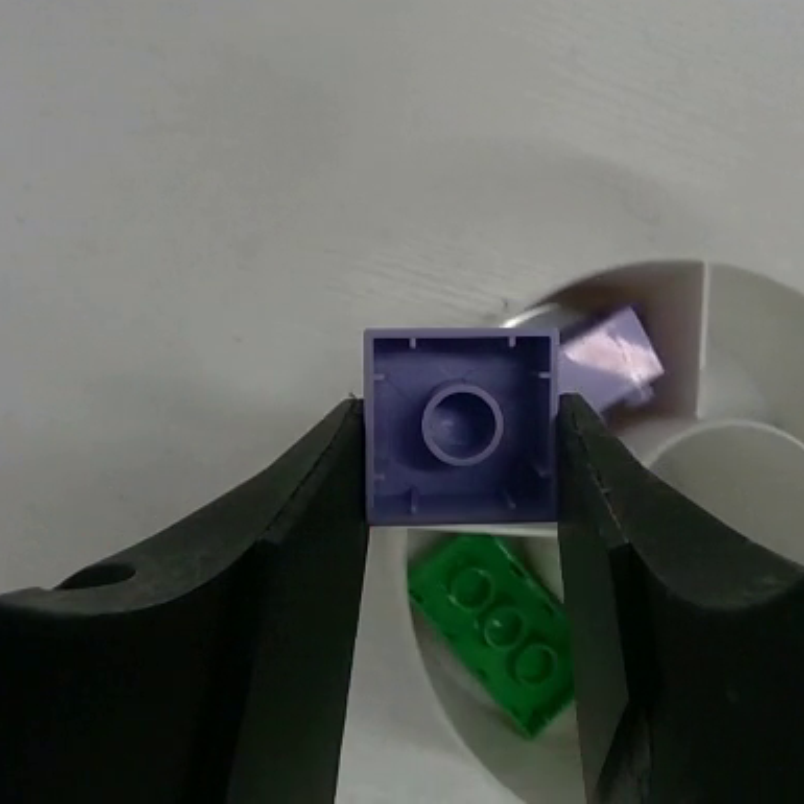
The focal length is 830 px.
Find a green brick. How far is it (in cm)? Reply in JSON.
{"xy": [506, 627], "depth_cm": 24.3}
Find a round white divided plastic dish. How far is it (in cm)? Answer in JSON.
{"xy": [734, 437], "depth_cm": 19.0}
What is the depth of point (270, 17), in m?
0.298
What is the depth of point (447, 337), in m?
0.135
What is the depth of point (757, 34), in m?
0.337
